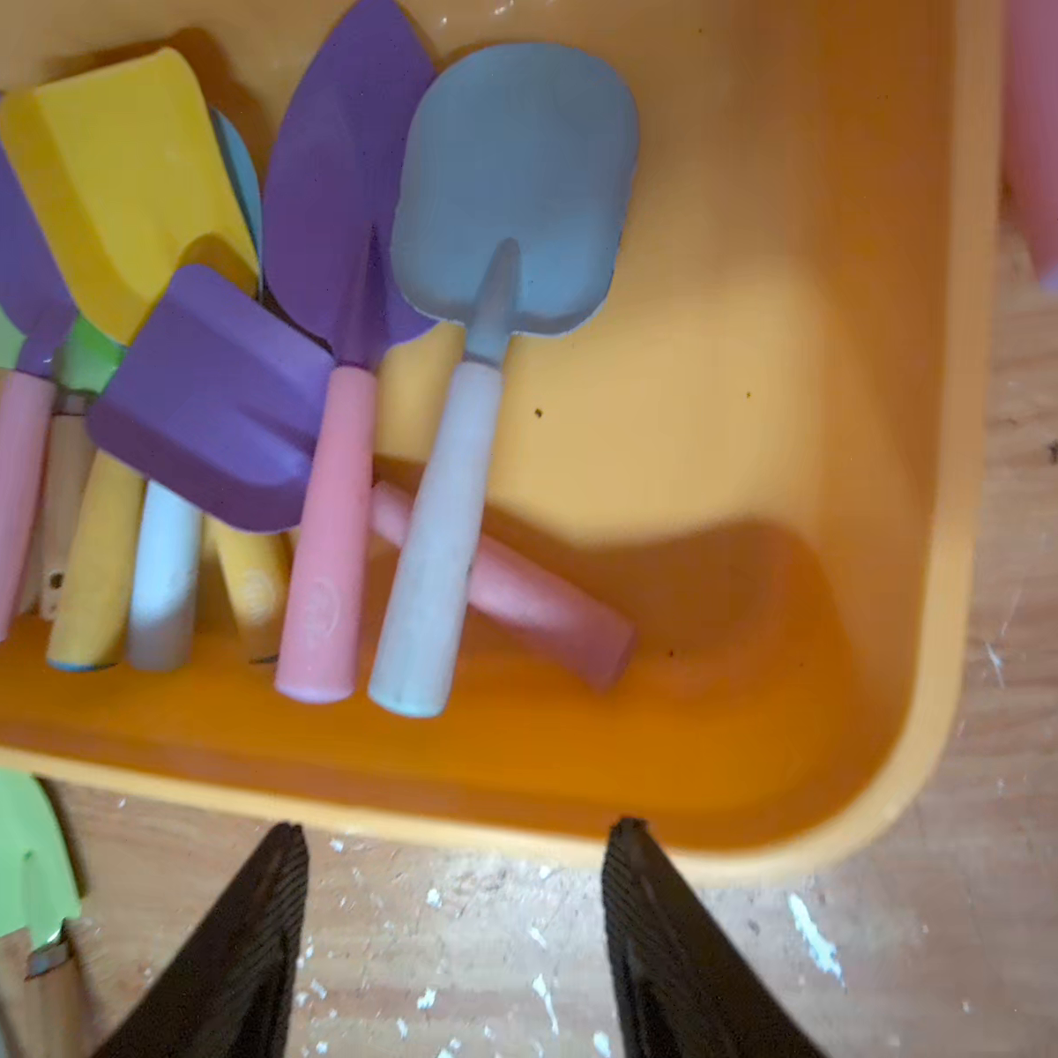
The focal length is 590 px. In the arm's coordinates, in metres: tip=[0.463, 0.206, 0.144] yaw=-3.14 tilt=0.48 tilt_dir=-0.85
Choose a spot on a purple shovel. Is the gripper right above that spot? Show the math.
Purple shovel: pixel (331, 189)
Going straight down, the gripper lands at: (566, 648)
Error right in the picture ≈ -0.082 m
Error up in the picture ≈ 0.141 m
Picture right, in the arm's axes = (cos(yaw), sin(yaw)) = (cos(-3.14), sin(-3.14)) = (-1.000, -0.002)
Picture up, in the arm's axes = (-sin(yaw), cos(yaw)) = (0.002, -1.000)
Move = error right × picture right + error up × picture up = -0.082 × (-1.000, -0.002) + 0.141 × (0.002, -1.000) = (0.082, -0.141) m
Goal = tip + move = (0.463, 0.206) + (0.082, -0.141) = (0.545, 0.065) m
Distance to move = √(0.082² + (-0.141)²) = 0.163 m
Lined up (within 0.02 m)? 0.163 ≥ 0.02, so no
